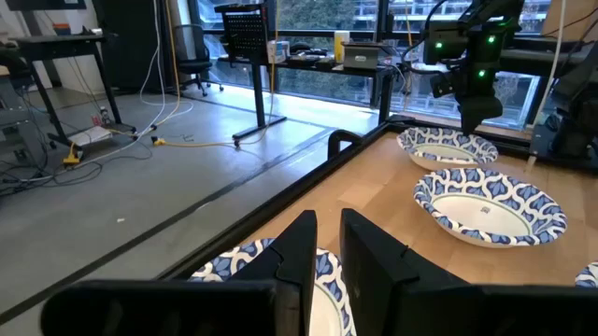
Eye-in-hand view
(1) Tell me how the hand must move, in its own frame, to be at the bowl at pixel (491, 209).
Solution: Right 0.273 meters; down 0.153 meters; forward 0.309 meters
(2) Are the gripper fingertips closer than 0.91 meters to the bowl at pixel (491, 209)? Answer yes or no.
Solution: Yes
